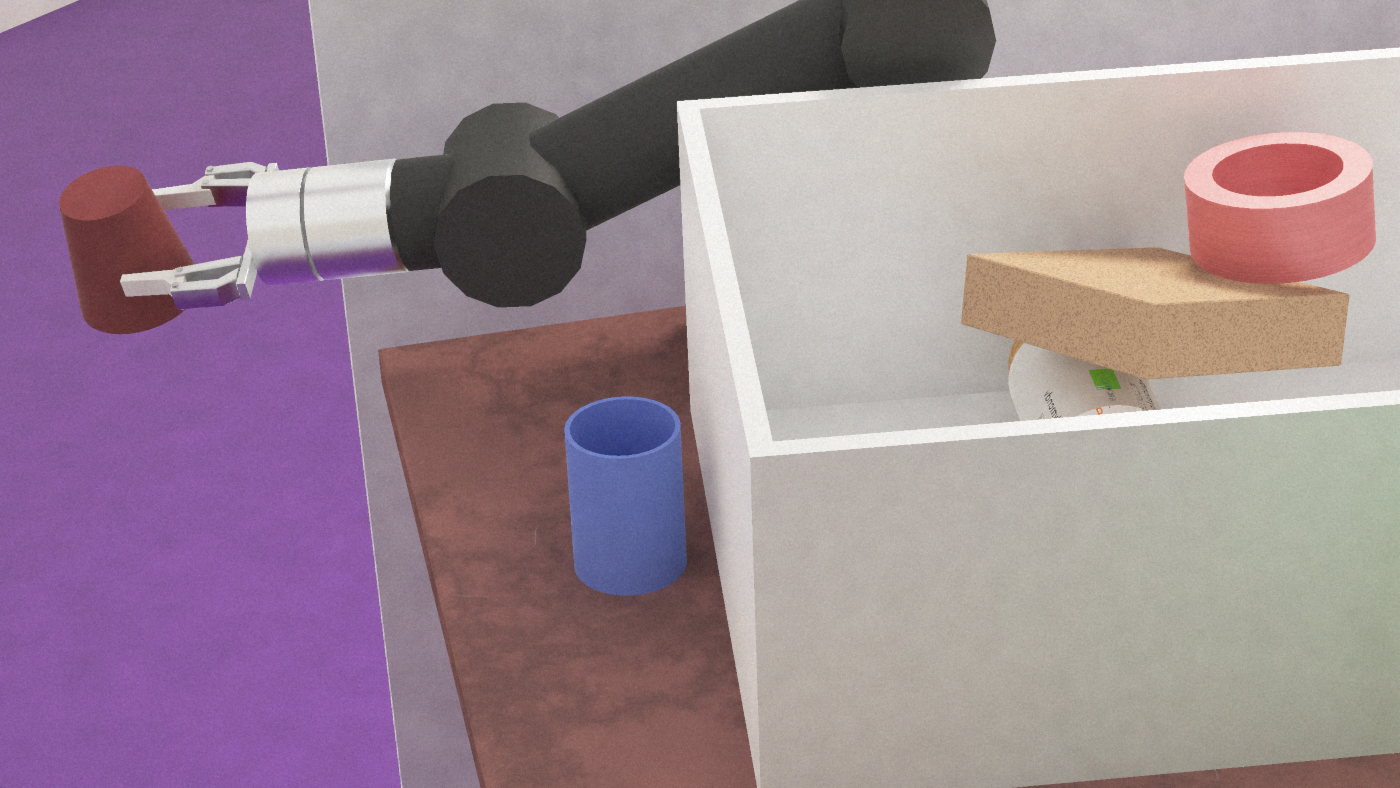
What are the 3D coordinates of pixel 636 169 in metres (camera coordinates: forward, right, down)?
(1.738, -0.040, -0.140)

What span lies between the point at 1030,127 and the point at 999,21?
0.342m

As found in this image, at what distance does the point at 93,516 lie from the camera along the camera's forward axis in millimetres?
3380

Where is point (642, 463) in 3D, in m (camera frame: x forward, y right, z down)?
(1.584, -0.033, 0.039)

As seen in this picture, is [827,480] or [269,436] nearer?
[827,480]

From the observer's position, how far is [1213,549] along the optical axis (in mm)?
1401

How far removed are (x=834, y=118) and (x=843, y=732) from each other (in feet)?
1.385

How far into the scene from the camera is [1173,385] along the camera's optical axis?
180.0 cm

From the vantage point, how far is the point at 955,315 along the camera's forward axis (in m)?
1.769

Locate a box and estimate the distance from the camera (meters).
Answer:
(1152,312), 1.526 meters

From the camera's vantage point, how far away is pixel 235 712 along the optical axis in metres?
3.041

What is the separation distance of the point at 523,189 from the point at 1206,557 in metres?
0.522

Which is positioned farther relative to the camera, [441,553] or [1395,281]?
[1395,281]

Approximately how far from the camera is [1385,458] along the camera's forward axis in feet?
4.535

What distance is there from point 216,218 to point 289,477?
0.718 metres

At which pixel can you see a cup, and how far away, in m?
(118, 246), 1.778 m

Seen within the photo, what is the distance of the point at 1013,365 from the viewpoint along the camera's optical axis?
1726 millimetres

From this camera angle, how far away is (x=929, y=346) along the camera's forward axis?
5.836 feet

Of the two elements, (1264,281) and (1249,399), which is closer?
(1264,281)
